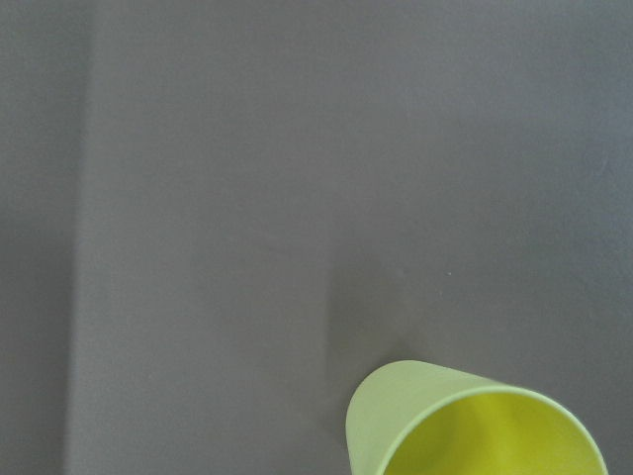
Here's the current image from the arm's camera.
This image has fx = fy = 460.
From the viewpoint of this photo, the point at (406, 77) is 223 mm away.
The picture puts the point at (341, 334) at a depth of 214 mm.
From the lens, the point at (410, 444) is about 213 mm away.
The z-distance from the camera to the point at (307, 207) is 214 mm.
From the look of it, the point at (465, 242) is 223 mm from the camera.
Looking through the camera, the point at (135, 82) is about 206 mm away.
